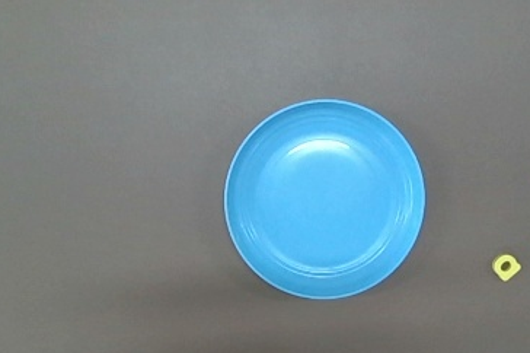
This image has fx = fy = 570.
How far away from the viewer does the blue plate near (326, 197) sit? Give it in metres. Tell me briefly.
Estimated at 0.573 m.
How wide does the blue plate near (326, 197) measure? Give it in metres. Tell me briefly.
I'd put it at 0.198 m.
